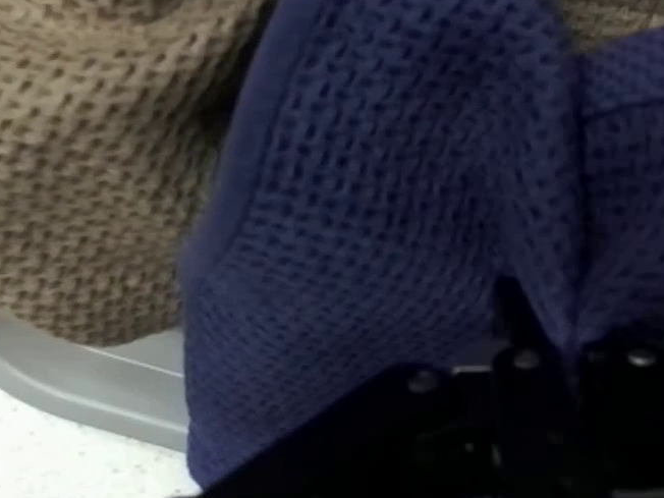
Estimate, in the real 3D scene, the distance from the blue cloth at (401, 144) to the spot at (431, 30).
around 2.3 cm
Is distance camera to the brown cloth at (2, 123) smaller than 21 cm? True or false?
true
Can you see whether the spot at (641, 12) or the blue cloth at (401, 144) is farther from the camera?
the spot at (641, 12)
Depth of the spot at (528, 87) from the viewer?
around 13.5 cm
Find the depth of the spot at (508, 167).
around 14.1 cm
